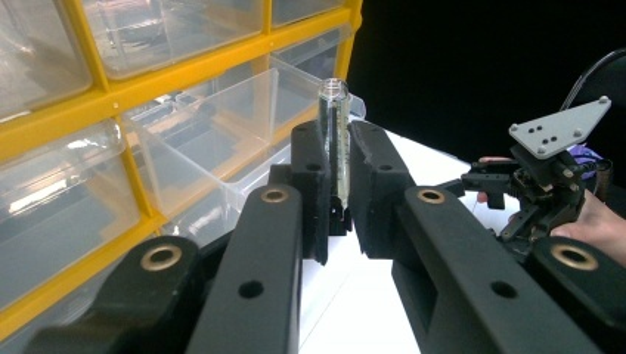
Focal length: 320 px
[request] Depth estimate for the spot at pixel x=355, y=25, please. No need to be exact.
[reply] 13in
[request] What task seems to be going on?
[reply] Moving a small item into or out of a drawer
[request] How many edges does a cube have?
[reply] A cube has 12 edges.
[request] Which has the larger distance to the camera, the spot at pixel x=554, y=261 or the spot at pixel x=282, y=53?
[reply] the spot at pixel x=282, y=53
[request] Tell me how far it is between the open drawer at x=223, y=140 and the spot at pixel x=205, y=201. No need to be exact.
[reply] 3in
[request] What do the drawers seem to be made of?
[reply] Clear plastic
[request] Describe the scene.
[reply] A black two-fingered gripper holds a shiny, clear cylindrical object upright near a yellow-framed cabinet of transparent drawers. One of the drawers is pulled open over a white surface. On the right, a hand is beside another black mechanical device, against a dark background.
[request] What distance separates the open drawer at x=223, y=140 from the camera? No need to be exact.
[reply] 9in
